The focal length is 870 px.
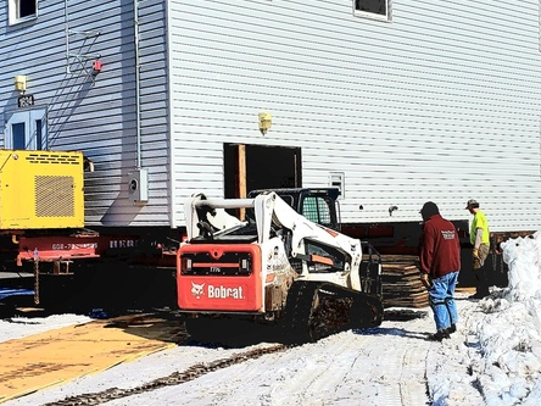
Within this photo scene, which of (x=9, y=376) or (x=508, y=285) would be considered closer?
(x=9, y=376)

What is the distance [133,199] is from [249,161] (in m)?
2.15

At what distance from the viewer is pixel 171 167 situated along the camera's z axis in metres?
14.5

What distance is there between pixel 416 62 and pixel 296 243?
7.96m

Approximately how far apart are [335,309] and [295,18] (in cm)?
635

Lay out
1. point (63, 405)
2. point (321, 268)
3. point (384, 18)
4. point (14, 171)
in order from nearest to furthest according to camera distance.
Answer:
point (63, 405), point (321, 268), point (14, 171), point (384, 18)

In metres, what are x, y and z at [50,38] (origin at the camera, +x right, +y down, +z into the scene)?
(-4.09, -3.10, 17.11)

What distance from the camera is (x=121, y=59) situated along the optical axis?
612 inches

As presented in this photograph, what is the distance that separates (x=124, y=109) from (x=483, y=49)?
8.68 meters

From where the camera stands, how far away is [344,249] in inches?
498

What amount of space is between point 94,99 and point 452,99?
770cm

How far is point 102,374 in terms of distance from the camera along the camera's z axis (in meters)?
9.79

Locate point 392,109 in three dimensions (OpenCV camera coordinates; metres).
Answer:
(2.53, -1.94, 17.89)

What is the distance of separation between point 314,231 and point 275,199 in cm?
101

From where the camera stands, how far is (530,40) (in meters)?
20.7

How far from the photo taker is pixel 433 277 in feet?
37.2

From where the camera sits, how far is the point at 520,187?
20.3 metres

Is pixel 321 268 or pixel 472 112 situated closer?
pixel 321 268

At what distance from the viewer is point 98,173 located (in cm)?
1589

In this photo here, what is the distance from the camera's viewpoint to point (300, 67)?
16.5 metres

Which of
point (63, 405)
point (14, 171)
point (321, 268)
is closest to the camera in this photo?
point (63, 405)

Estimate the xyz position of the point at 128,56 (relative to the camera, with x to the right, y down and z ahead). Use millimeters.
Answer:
(-2396, -2502, 15388)

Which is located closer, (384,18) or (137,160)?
(137,160)
